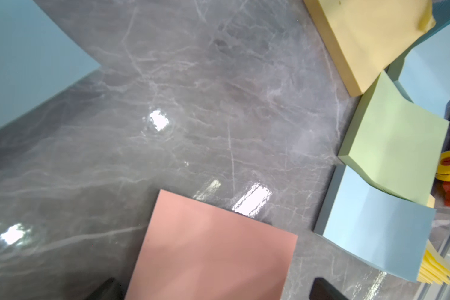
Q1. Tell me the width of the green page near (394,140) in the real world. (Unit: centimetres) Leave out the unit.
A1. 7.9

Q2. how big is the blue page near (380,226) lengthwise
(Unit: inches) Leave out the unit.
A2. 3.0

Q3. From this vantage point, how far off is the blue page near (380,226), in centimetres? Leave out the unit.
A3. 15.3

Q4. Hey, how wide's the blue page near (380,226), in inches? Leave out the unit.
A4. 2.1

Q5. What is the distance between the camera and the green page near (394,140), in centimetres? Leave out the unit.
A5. 16.3

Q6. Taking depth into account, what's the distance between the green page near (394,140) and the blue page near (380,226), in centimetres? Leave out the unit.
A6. 6.7

